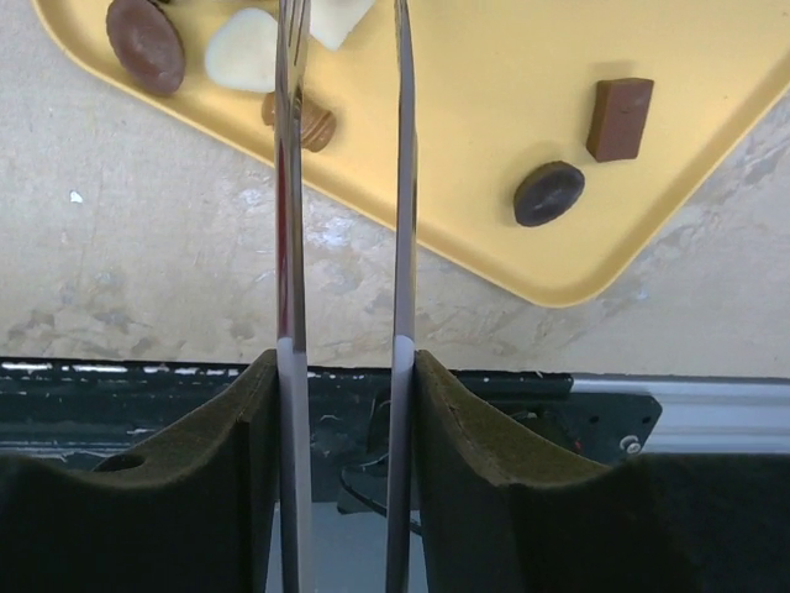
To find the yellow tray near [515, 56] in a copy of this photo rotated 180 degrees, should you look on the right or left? Left
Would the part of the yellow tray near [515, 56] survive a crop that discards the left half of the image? Yes
